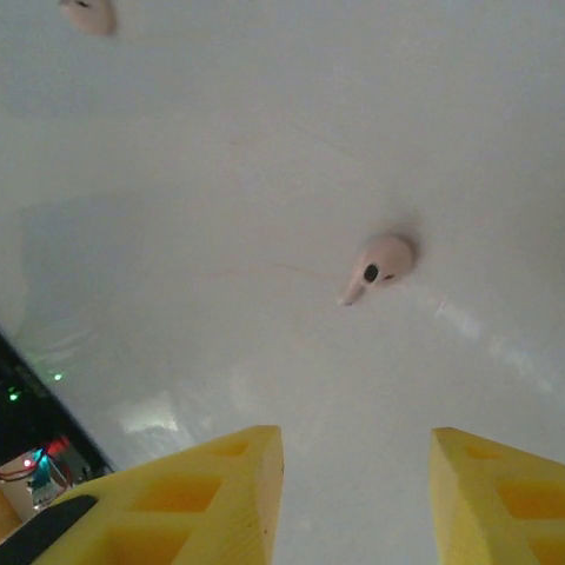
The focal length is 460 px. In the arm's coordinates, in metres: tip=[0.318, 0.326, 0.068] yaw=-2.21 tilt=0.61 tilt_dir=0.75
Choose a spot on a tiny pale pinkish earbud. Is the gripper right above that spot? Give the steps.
Tiny pale pinkish earbud: at (387, 258)
Going straight down, the gripper lands at: (456, 348)
Error right in the image ≈ -0.017 m
Error up in the image ≈ 0.026 m
Image right, in the arm's axes = (cos(yaw), sin(yaw)) = (cos(-2.21), sin(-2.21)) = (-0.597, -0.803)
Image up, in the arm's axes = (-sin(yaw), cos(yaw)) = (0.803, -0.597)
Move = error right × image right + error up × image up = -0.017 × (-0.597, -0.803) + 0.026 × (0.803, -0.597) = (0.031, -0.002) m
Target = tip + move = (0.318, 0.326) + (0.031, -0.002) = (0.349, 0.324) m
Distance to move = √(0.031² + (-0.002)²) = 0.031 m
Lined up (within 0.02 m)? 0.031 ≥ 0.02, so no
